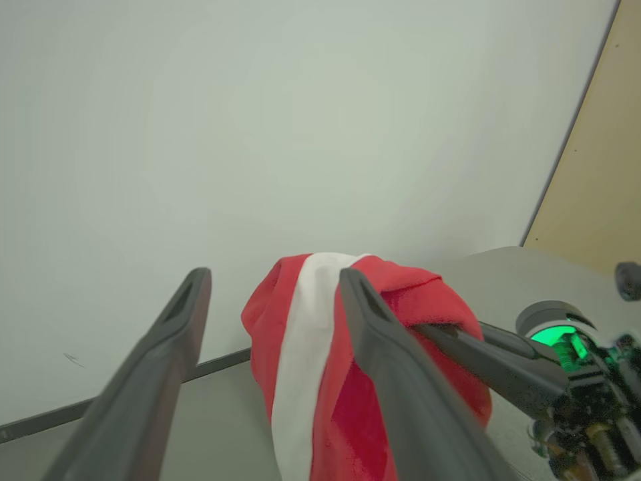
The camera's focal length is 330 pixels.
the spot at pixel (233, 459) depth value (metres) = 0.7
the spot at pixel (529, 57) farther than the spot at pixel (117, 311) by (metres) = 0.6
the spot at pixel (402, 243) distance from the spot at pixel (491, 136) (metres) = 0.5
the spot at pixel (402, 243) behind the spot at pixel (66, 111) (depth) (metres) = 0.7
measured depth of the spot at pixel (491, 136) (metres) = 1.3
